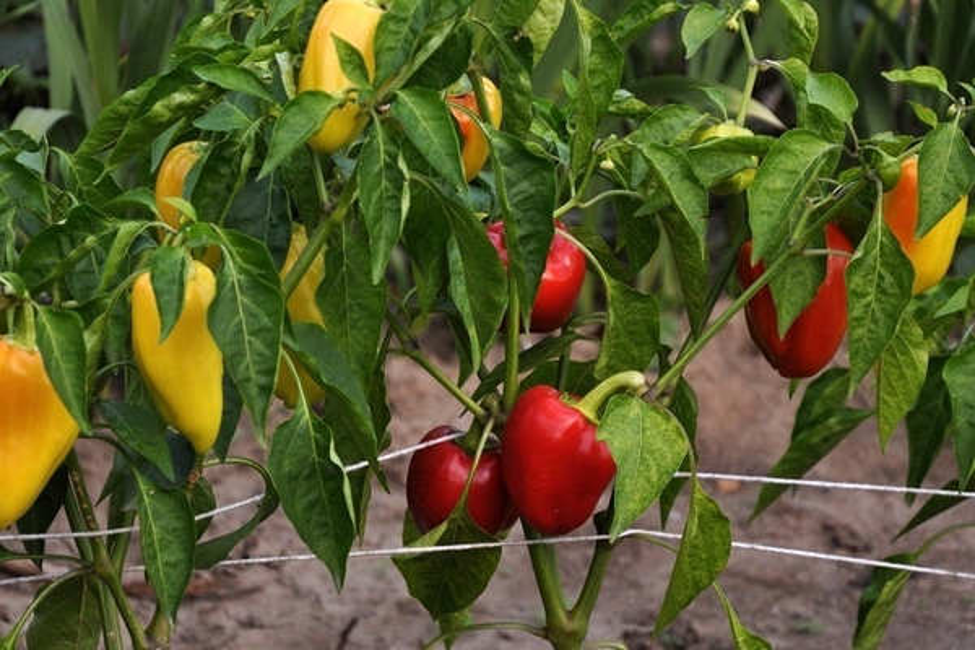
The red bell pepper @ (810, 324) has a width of 0.08 m.
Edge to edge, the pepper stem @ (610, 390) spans 0.01 m.
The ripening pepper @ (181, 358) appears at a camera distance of 1.43 m.
